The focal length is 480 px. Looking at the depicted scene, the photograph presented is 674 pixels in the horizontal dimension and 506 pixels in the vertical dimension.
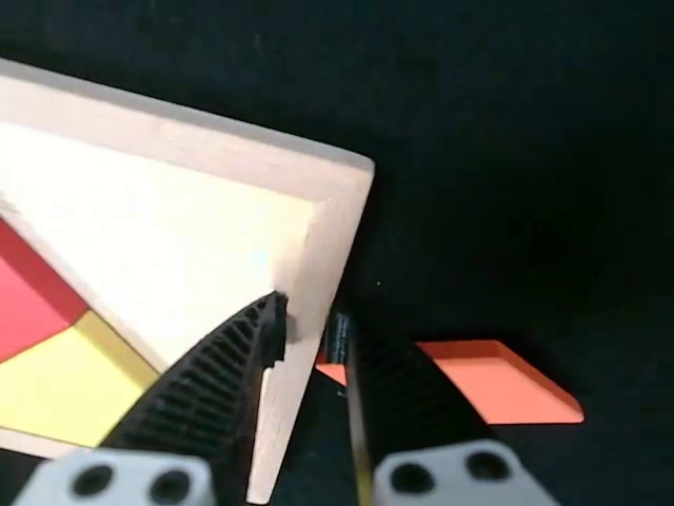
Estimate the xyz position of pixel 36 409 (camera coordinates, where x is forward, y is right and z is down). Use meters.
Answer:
(0.147, -0.090, 0.050)

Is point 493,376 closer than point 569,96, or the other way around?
point 569,96

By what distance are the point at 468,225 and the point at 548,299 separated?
0.104 feet

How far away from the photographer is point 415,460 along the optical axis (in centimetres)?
7.7

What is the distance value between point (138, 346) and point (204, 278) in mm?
34

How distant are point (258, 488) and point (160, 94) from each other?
0.439 ft

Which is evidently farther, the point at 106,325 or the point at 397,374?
the point at 106,325

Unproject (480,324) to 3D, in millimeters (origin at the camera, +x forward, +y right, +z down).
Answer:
(128, 40, 21)

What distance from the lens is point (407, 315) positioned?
128mm

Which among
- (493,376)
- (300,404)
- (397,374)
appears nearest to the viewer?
(397,374)

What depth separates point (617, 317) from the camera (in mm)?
125

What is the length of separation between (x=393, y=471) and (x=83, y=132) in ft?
0.290

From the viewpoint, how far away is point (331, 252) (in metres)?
0.112

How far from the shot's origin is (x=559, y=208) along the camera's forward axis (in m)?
0.109

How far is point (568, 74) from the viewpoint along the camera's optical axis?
0.309 feet

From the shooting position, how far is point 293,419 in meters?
0.144

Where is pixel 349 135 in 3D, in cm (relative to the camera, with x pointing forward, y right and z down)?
(10.2, 0.4, -2.4)

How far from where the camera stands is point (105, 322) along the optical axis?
135 millimetres

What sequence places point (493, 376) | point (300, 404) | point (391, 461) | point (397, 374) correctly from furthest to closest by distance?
1. point (300, 404)
2. point (493, 376)
3. point (397, 374)
4. point (391, 461)

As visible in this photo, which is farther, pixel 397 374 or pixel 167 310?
pixel 167 310

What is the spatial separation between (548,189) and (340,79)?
0.052 m

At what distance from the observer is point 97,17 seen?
9.4 cm

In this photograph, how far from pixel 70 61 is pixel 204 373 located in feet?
0.227
